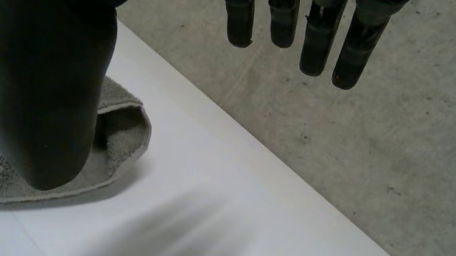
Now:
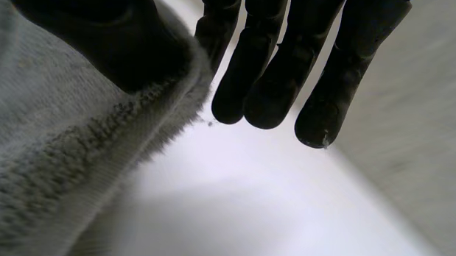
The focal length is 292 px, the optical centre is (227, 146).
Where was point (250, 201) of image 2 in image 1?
[193, 172]
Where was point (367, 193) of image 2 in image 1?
[284, 163]
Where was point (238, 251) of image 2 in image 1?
[190, 208]
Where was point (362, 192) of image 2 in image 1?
[281, 163]
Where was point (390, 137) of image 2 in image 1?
[297, 115]
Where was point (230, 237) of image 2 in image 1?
[182, 199]
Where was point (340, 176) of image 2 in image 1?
[262, 151]
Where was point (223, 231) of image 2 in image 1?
[175, 194]
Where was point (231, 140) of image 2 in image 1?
[167, 125]
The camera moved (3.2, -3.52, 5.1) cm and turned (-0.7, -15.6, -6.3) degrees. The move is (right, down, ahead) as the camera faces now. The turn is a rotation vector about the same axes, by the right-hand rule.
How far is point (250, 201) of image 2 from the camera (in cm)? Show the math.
In image 1: (193, 172)
Lens distortion: small
Corrected for the turn = (193, 172) rotated by (0.7, 15.6, 6.3) degrees = (270, 169)
Parallax in y = 169 − 201 = -32 px
Pixels from centre = 169 − 146 = 23 px
Depth = (focal length × move down − pixels from centre × move ahead) ÷ parallax = (292 × (-3.52) − 23 × 5.1) ÷ (-32) = (-1027.84 − 117.3) ÷ (-32) = -1145.14 ÷ (-32) = 35.8 cm
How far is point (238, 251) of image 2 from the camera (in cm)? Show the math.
In image 1: (190, 208)
Lens distortion: small
Corrected for the turn = (190, 208) rotated by (0.7, 15.6, 6.3) degrees = (263, 204)
Parallax in y = 204 − 251 = -47 px
Pixels from centre = 204 − 146 = 58 px
Depth = (focal length × move down − pixels from centre × move ahead) ÷ parallax = (292 × (-3.52) − 58 × 5.1) ÷ (-47) = (-1027.84 − 295.8) ÷ (-47) = -1323.64 ÷ (-47) = 28.2 cm
